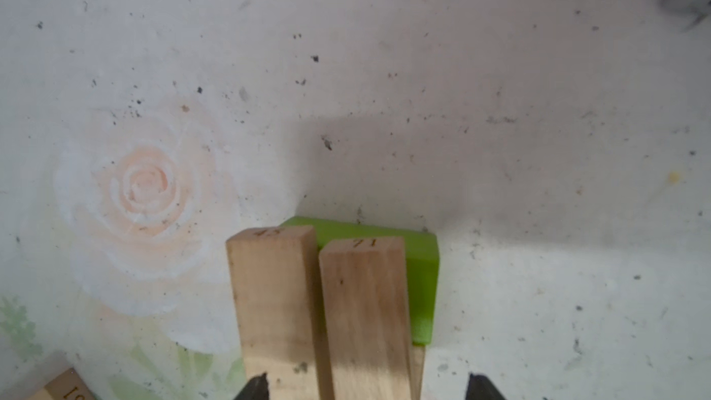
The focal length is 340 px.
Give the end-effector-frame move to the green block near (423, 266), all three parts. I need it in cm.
right: 1.9 cm / up: 1.9 cm / forward: 2.9 cm
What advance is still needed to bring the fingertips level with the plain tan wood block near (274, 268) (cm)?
2.3 cm
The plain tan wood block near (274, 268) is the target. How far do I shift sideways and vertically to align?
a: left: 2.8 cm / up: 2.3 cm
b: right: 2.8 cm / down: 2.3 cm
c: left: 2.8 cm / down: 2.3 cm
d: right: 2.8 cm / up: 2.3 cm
a
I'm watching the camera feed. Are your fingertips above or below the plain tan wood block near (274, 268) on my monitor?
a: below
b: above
a
